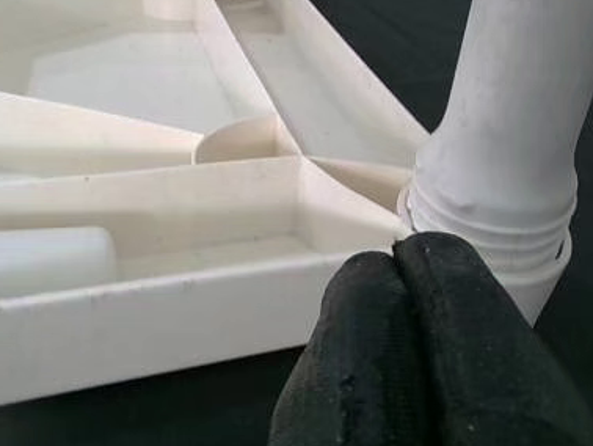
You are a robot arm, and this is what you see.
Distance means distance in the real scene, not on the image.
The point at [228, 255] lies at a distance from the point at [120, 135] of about 0.054 m.
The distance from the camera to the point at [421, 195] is 0.176 m.
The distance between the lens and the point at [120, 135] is 0.214 m.
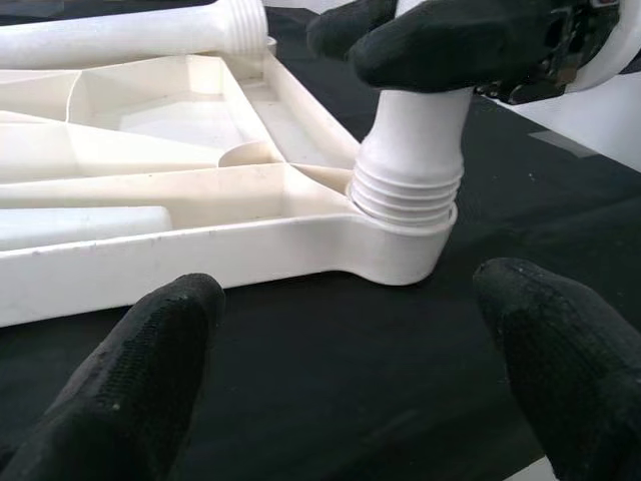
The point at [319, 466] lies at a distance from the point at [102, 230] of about 0.134 m.
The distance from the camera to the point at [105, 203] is 0.193 m.
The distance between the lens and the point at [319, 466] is 0.152 m.
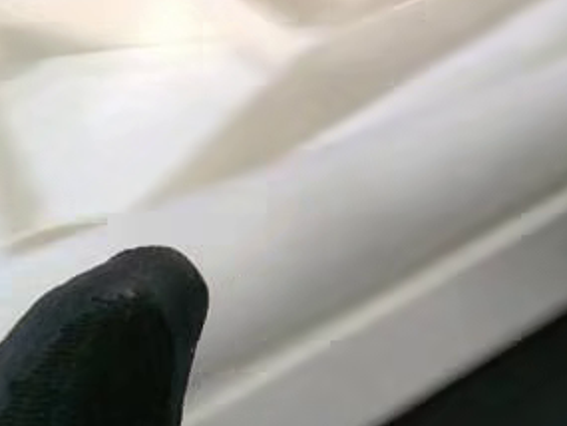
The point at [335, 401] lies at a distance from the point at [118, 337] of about 0.122 m.
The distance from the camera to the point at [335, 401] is 0.197 m.
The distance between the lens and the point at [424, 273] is 0.197 m.
